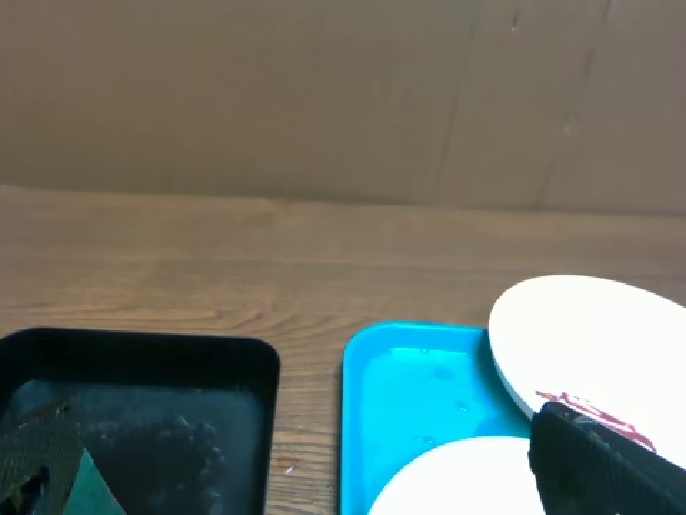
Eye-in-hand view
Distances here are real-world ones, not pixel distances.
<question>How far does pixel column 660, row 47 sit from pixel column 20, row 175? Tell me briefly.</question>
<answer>Estimated: 797 mm.</answer>
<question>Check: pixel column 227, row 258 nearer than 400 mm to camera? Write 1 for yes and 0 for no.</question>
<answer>0</answer>
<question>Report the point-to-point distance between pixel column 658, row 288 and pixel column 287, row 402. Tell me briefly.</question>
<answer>approx 400 mm</answer>
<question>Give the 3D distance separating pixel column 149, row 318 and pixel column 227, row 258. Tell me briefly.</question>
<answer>roughly 115 mm</answer>
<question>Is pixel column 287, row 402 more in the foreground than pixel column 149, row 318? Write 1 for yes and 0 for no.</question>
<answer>1</answer>
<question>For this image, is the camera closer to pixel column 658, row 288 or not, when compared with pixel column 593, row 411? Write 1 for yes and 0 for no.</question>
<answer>0</answer>
